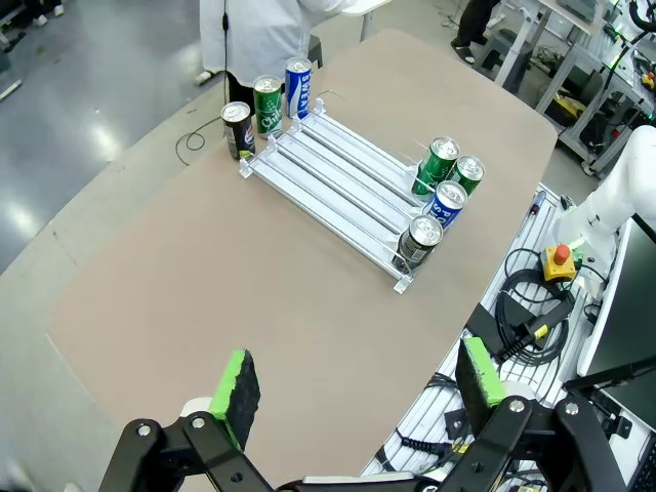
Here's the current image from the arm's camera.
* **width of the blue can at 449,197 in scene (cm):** 5
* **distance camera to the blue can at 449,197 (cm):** 54
